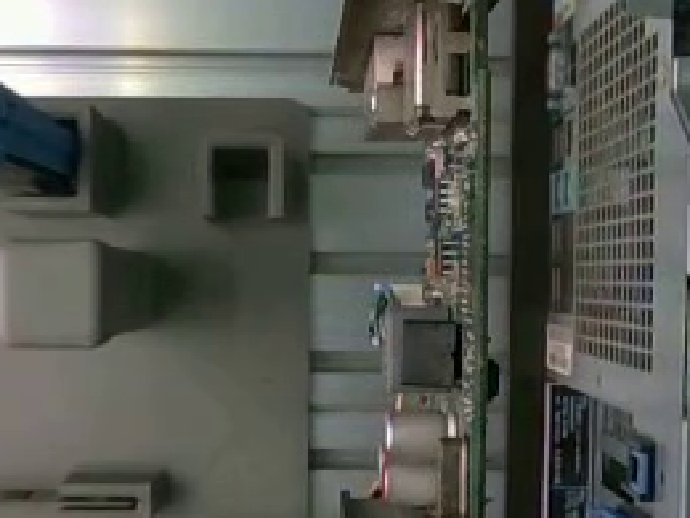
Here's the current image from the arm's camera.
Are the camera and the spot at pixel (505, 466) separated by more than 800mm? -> Nope
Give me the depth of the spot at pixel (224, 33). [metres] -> Roughly 0.424m
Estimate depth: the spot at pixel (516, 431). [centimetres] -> Roughly 40.9cm
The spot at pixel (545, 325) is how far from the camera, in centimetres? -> Roughly 40.8cm
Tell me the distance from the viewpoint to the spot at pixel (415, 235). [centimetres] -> Roughly 42.4cm
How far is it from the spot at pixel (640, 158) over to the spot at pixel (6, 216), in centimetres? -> Roughly 24.8cm
